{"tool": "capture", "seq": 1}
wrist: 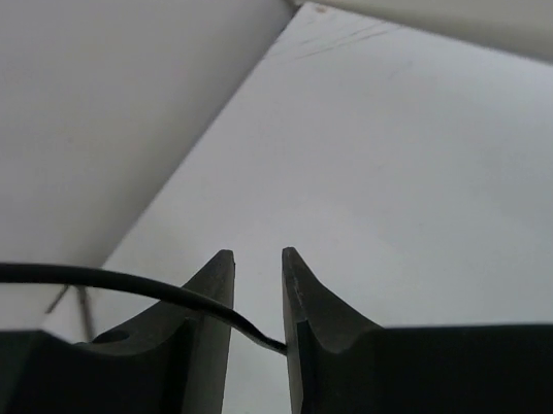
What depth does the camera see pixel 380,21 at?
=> ~57.5cm
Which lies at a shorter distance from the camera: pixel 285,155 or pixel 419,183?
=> Pixel 419,183
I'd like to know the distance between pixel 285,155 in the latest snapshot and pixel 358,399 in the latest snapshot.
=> ~55.3cm
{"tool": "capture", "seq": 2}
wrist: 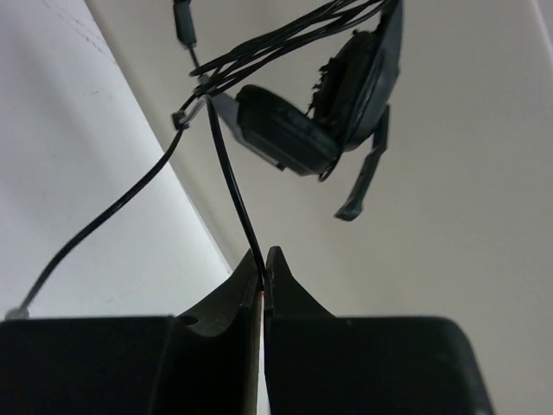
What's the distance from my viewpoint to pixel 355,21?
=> ~27.2cm
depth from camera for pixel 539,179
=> ~37.5cm
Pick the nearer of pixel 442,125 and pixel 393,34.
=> Pixel 393,34
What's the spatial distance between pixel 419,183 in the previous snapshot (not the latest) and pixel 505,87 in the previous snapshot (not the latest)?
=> ~12.9cm
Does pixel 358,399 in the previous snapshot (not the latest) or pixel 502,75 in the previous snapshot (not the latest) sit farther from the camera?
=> Pixel 502,75 in the previous snapshot (not the latest)
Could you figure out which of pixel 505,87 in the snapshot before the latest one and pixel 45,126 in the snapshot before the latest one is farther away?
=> Pixel 45,126 in the snapshot before the latest one
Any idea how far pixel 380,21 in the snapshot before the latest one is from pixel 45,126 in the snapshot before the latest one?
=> ~58.1cm
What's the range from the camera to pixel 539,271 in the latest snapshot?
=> ~41.2cm
